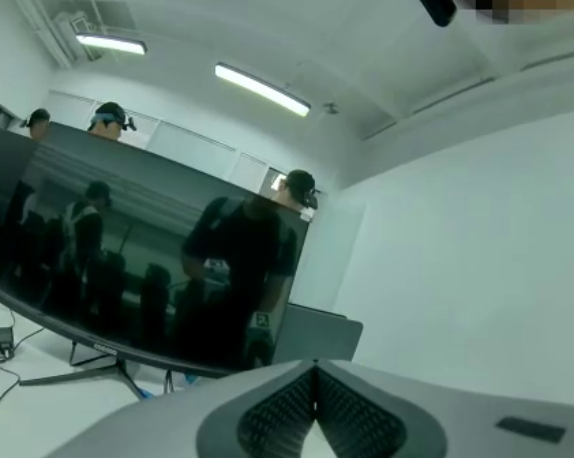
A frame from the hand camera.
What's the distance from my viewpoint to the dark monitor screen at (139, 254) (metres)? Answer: 0.32
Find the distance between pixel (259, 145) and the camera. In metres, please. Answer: 2.89
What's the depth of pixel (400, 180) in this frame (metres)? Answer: 1.89
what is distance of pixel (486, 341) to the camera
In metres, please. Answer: 0.70
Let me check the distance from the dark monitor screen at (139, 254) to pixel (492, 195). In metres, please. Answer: 1.71
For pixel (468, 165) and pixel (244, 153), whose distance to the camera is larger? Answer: pixel (244, 153)
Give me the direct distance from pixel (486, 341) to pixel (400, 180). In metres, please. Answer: 1.63
